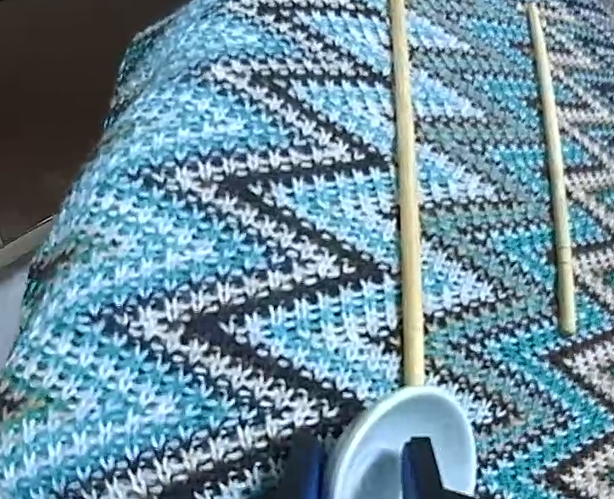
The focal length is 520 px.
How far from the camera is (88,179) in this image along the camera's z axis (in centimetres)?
14.0

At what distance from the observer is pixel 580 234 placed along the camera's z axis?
19.1 cm

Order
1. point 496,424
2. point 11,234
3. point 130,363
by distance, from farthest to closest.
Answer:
1. point 11,234
2. point 496,424
3. point 130,363

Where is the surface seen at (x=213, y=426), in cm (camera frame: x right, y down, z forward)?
(-2.3, 4.2, 11.8)

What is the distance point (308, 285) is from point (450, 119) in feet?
0.306

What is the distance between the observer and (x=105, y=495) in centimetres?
10.2

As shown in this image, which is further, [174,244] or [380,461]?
[174,244]

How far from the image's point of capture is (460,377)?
145 mm

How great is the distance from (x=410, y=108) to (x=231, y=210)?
78mm

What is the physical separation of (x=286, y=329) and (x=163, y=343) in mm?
32

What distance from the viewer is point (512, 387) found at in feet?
0.493

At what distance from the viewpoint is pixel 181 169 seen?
5.54 inches

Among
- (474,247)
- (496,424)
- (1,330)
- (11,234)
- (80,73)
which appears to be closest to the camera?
(496,424)

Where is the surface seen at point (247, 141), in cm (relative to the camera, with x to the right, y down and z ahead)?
(-1.8, -3.2, 15.1)

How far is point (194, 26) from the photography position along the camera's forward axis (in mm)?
173

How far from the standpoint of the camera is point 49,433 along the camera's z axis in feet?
0.338

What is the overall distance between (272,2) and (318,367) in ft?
0.442

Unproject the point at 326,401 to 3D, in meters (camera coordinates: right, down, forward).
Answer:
(0.005, 0.039, 0.129)

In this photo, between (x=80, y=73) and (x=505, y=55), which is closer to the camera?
(x=505, y=55)

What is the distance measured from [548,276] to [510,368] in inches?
1.68

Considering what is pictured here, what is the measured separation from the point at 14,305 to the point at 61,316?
51.0 cm

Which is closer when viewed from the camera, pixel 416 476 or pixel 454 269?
pixel 416 476

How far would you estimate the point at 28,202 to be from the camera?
1.423 ft
